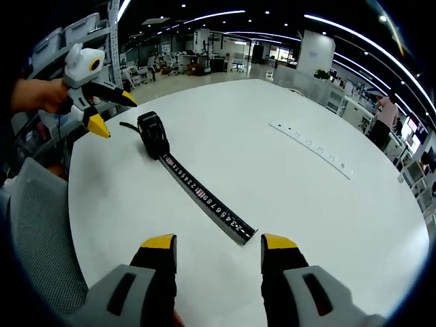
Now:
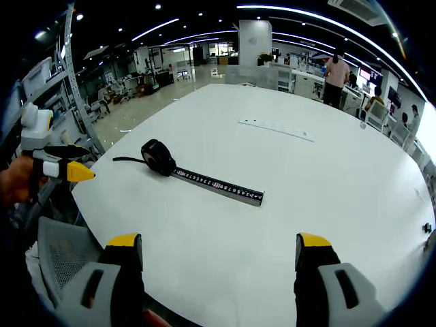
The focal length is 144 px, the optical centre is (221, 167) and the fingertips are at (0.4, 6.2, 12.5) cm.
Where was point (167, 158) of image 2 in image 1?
[159, 137]
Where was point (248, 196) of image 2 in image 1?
[233, 227]
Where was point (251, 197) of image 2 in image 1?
[235, 230]
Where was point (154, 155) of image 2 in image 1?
[145, 129]
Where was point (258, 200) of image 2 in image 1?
[243, 238]
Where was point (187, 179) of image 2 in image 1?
[172, 171]
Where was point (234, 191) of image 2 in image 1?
[217, 211]
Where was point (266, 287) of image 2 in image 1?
out of view
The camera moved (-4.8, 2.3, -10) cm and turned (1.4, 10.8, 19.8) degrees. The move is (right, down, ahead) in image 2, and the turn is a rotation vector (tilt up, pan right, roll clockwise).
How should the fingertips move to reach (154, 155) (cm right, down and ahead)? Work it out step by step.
Same point in image 1: (145, 129)
Lens distortion: too large to triangulate
Depth: about 31.6 cm
Right of the camera: about -15.7 cm
Down from the camera: about -2.8 cm
Offset = (right, down, depth) - fingertips = (-15.7, -2.8, 31.6) - (0.4, 6.2, 12.5) = (-16.1, -9.0, 19.1) cm
Between the fingers? no
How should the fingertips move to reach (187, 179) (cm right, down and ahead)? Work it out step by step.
Same point in image 1: (172, 171)
Lens distortion: small
With the camera's turn undone = (172, 171) rotated by (-1.4, -10.8, -19.8) degrees = (145, 198)
Disparity in x = 145 - 187 = -42 px
Pixels from centre = 145 - 221 = -76 px
Depth = (focal length * move right - pixels from centre * move ahead) / disparity = (144 * (-4.8) - (-76) * (-10)) / (-42) = (-691.2 - 760) / (-42) = -1451.2 / (-42) = 34.6 cm
Right of the camera = (x - centre x) * depth / focal length = (187 - 221) * 34.6 / 144 = -8.2 cm
Down from the camera = (y - centre y) * depth / focal length = (179 - 167) * 34.6 / 144 = 2.9 cm
Offset = (right, down, depth) - fingertips = (-8.2, 2.9, 34.6) - (0.4, 6.2, 12.5) = (-8.6, -3.3, 22.1) cm
Between the fingers? no
